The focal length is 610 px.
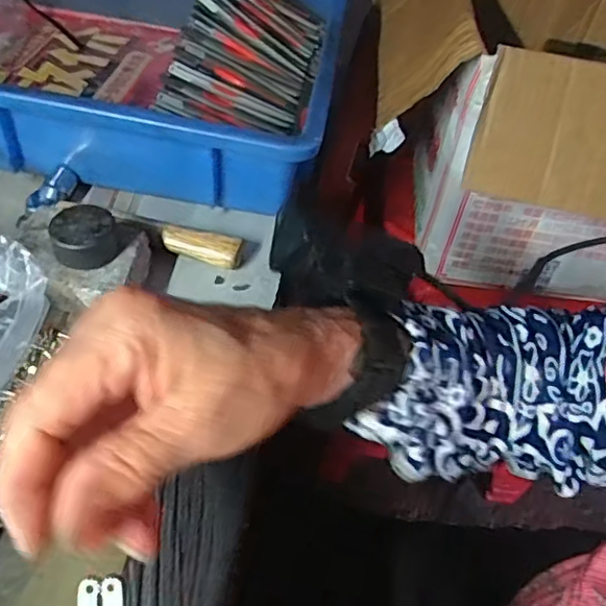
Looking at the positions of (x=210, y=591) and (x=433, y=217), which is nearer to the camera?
(x=210, y=591)

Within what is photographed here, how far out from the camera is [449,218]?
56.1 cm

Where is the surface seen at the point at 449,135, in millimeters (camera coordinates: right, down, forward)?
(126, -144, 525)

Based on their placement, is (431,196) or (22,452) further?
(431,196)

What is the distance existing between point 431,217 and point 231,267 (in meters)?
0.233

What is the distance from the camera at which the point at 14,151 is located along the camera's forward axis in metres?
0.437

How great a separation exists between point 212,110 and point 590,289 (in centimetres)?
40.2

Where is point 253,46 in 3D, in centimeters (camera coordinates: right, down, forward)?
(-4.0, -20.9, 49.5)

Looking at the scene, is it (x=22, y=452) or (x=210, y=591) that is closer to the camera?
(x=22, y=452)

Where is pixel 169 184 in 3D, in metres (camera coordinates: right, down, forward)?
(-0.098, -0.087, 0.448)

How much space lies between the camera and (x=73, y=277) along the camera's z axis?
0.363 meters

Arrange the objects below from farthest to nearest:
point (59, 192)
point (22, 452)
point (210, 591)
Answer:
point (59, 192) → point (210, 591) → point (22, 452)

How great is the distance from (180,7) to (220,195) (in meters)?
0.302

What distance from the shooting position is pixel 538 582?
410 mm

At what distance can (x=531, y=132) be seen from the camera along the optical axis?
1.484ft

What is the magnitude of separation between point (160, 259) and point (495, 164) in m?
0.258

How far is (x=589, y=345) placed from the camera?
332 mm

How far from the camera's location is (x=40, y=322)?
13.66 inches

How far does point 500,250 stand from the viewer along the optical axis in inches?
22.76

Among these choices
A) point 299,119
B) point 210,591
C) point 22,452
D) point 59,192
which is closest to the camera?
point 22,452

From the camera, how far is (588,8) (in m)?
0.676

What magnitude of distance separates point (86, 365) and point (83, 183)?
30.8cm

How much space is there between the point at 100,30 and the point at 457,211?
0.399 metres
